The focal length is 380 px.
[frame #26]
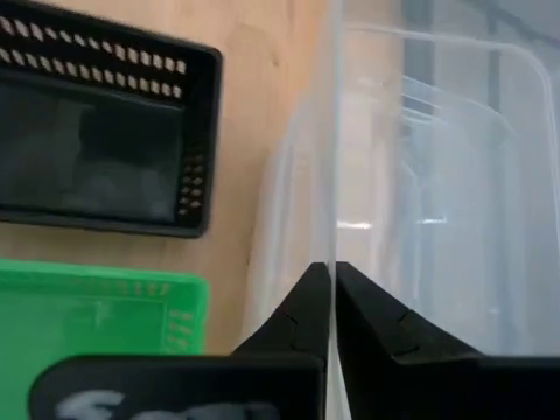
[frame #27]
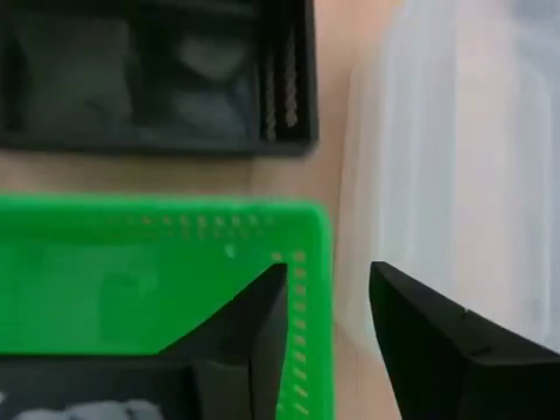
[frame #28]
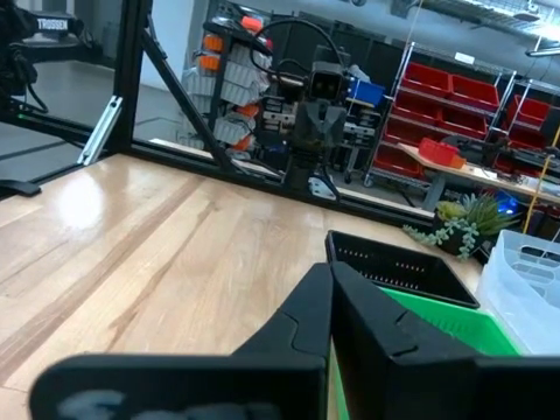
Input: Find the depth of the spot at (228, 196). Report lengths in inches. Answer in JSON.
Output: {"value_in": 26.8}
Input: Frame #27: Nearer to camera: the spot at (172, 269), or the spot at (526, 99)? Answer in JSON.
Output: {"value": "spot at (172, 269)"}
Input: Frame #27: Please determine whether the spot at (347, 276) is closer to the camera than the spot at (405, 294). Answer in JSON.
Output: {"value": false}
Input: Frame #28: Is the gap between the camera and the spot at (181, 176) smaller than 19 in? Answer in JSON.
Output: {"value": false}
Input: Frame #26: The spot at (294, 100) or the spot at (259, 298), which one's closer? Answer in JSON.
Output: {"value": "spot at (259, 298)"}
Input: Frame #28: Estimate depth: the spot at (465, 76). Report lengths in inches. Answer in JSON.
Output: {"value_in": 161.8}
